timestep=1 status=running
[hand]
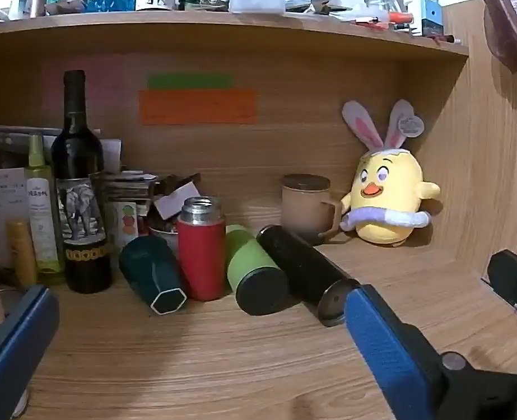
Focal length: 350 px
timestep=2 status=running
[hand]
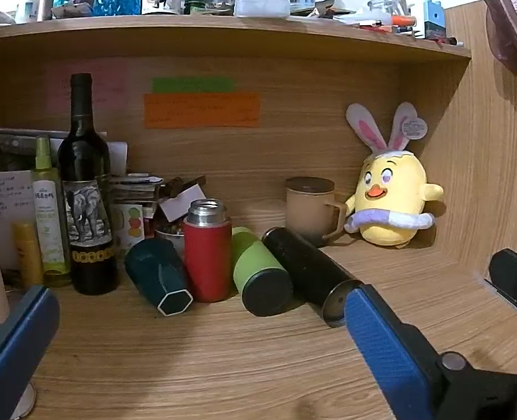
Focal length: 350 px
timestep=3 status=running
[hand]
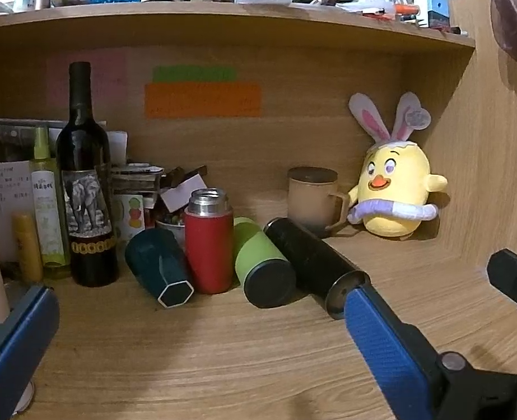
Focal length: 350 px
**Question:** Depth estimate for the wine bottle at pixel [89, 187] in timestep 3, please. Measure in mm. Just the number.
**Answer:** 378

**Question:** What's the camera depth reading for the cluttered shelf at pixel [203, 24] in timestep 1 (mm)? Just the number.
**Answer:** 350

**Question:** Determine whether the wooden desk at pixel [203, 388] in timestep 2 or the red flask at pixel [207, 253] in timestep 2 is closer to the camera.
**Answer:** wooden desk

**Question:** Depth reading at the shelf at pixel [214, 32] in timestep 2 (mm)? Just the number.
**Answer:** 381

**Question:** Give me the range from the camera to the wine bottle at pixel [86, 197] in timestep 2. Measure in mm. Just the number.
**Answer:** 382

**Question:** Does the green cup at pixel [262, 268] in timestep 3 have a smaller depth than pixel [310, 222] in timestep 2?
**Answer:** Yes.

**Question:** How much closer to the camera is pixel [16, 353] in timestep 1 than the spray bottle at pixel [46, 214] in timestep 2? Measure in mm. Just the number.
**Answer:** 333

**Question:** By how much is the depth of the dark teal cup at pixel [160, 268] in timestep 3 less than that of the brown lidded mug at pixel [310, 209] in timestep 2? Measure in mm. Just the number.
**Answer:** 211

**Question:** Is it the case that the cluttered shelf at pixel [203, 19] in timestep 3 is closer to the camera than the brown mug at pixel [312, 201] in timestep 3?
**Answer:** Yes.

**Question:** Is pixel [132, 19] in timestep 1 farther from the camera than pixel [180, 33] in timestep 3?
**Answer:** No.

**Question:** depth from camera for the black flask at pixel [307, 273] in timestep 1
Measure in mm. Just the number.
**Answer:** 409

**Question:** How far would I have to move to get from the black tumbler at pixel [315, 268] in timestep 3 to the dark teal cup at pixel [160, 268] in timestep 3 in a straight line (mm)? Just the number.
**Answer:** 183

